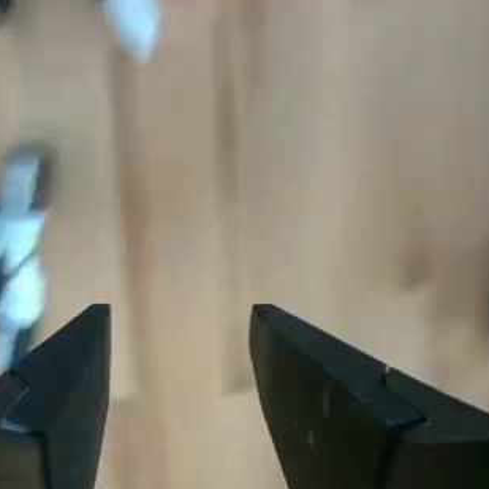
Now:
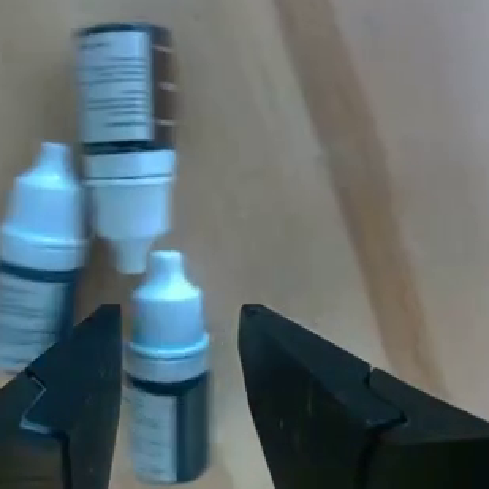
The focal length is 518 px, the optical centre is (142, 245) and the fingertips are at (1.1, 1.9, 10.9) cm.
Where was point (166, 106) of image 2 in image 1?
[43, 195]
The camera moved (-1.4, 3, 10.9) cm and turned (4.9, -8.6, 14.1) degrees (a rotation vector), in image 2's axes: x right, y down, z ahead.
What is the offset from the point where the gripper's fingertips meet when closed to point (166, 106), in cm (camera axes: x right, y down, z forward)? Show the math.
In image 1: (43, 195)
Lens distortion: small
Without the rotation = (43, 195) rotated by (-4.9, 8.6, -14.1) degrees = (118, 255)
Parallax in y = 255 - 106 = 149 px
Pixels from centre = 255 - 245 = 10 px
Depth = (focal length · move down - pixels from centre · move ahead) / parallax = (518 · 3 - 10 · 10.9) / 149 = (1554 - 109) / 149 = 1445 / 149 = 9.7 cm
Right of the camera = (x - centre x) · depth / focal length = (166 - 142) · 9.7 / 518 = 0.4 cm
Down from the camera = (y - centre y) · depth / focal length = (106 - 245) · 9.7 / 518 = -2.6 cm
Offset = (right, down, depth) - fingertips = (0.4, -2.6, 9.7) - (1.1, 1.9, 10.9) = (-0.7, -4.5, -1.2) cm
Would the fingertips close on that exact spot? no
